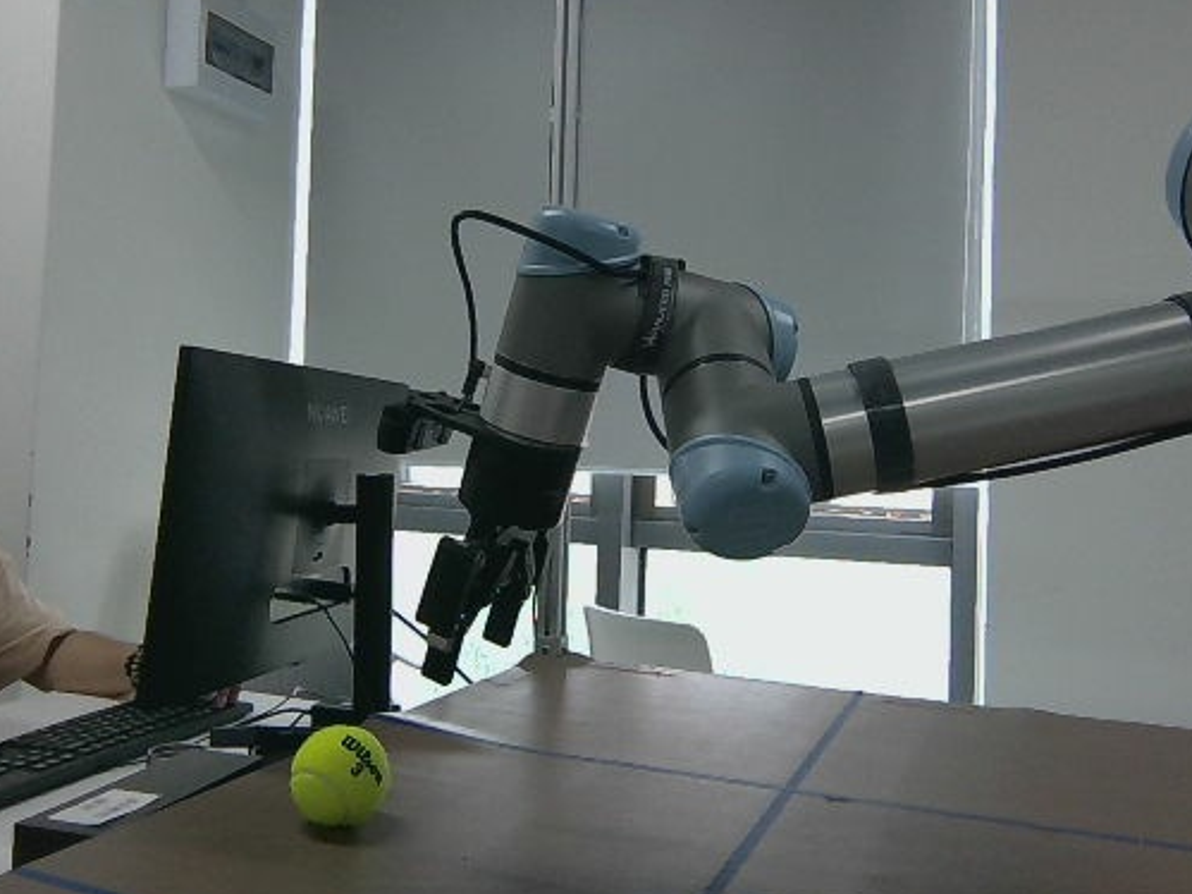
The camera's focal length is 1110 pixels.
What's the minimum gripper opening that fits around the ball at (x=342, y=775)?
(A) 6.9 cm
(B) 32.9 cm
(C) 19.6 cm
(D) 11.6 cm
(A) 6.9 cm
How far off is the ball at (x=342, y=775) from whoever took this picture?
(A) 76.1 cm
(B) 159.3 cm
(A) 76.1 cm
